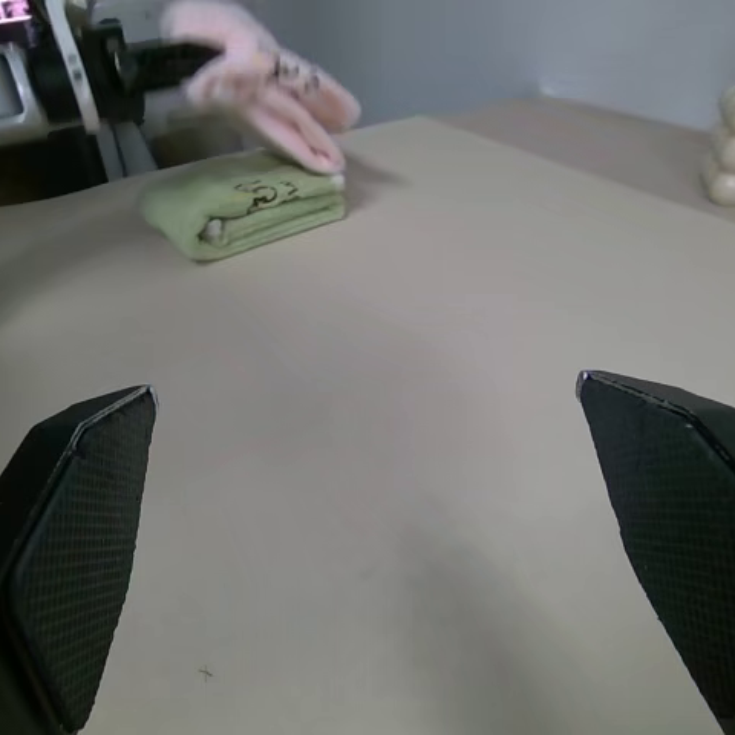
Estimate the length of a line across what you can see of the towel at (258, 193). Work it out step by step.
Real span ≈ 14.6 cm
Endpoints: (156, 228), (319, 174)
Apparent span = sqrt((319 - 156)^2 + (228 - 174)^2) = 172 px
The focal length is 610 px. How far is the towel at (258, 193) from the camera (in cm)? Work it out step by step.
Distance from the camera = focal length * real span / apparent span = 610 * 14.6 / 172 = 51.8 cm
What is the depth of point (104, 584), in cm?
7.6
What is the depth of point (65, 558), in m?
0.065
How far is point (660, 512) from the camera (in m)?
0.078
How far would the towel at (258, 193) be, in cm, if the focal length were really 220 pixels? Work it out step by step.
Distance from the camera = focal length * real span / apparent span = 220 * 14.6 / 172 = 18.7 cm
